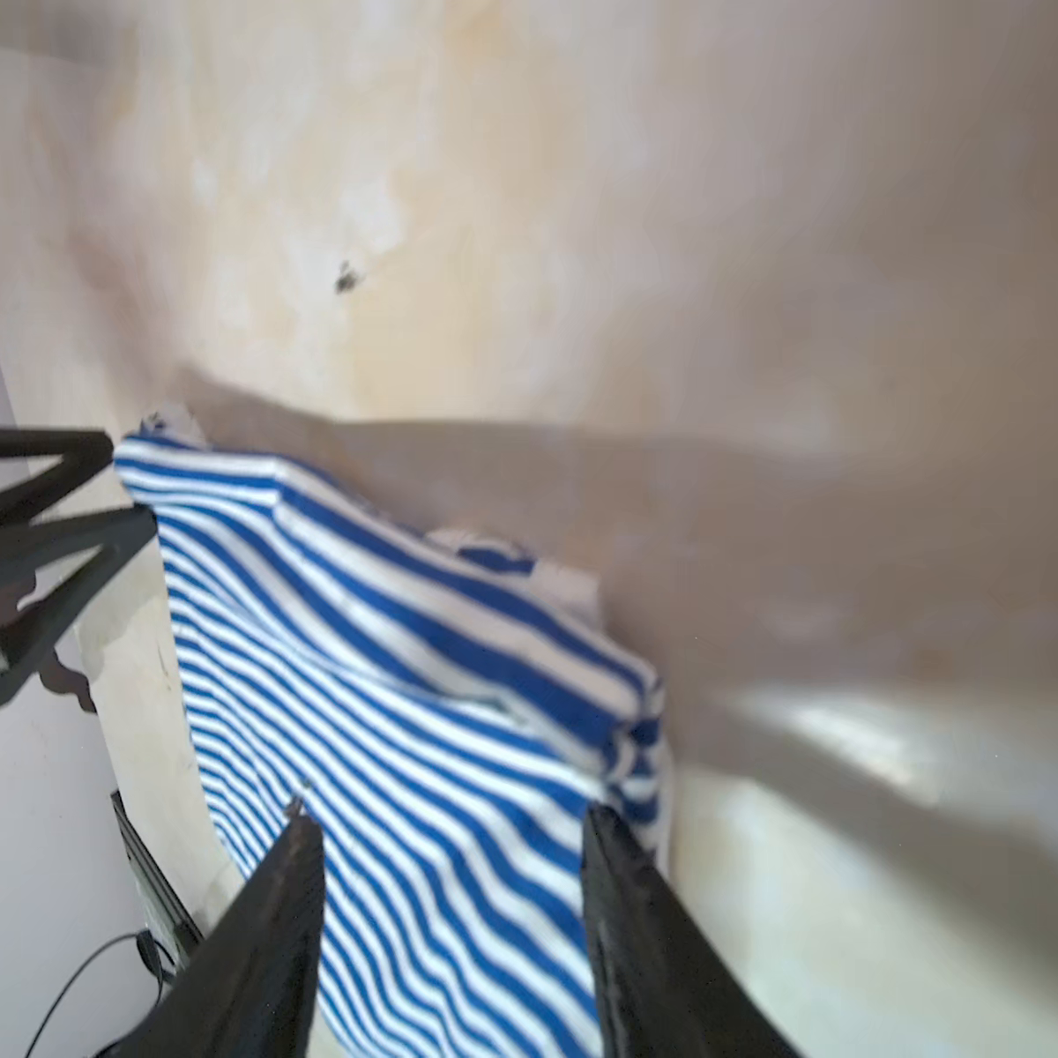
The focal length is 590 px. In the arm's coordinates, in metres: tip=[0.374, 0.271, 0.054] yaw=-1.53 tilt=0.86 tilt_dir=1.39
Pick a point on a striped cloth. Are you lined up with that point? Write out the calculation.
Striped cloth: pixel (411, 651)
Where the gripper would land if lowered vertically: (570, 747)
Offset right in the image ≈ -0.034 m
Offset up in the image ≈ 0.010 m
Image right, in the arm's axes = (cos(yaw), sin(yaw)) = (cos(-1.53), sin(-1.53)) = (0.041, -0.999)
Image up, in the arm's axes = (-sin(yaw), cos(yaw)) = (0.999, 0.041)
Move = offset right · image right + offset up · image up = -0.034 · (0.041, -0.999) + 0.010 · (0.999, 0.041) = (0.009, 0.034) m
Target = tip + move = (0.374, 0.271) + (0.009, 0.034) = (0.383, 0.305) m
Length of the move = √(0.009² + 0.034²) = 0.035 m
Lined up (within 0.02 m)? 0.035 ≥ 0.02, so no
